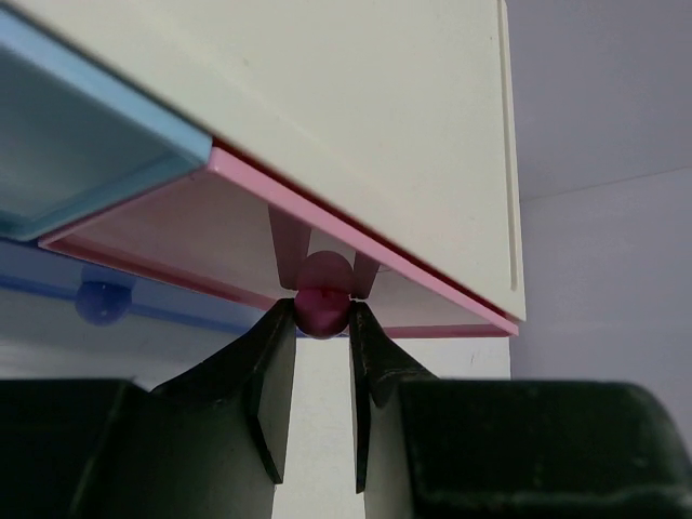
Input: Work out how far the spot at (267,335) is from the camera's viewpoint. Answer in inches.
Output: The camera is 4 in from the spot at (267,335).
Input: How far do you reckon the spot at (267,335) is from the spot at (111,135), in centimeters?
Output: Around 6 cm, point to point.
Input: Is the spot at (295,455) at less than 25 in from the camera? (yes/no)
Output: Yes
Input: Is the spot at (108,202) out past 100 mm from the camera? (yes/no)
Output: No
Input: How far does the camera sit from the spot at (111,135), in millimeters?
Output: Roughly 60 mm.
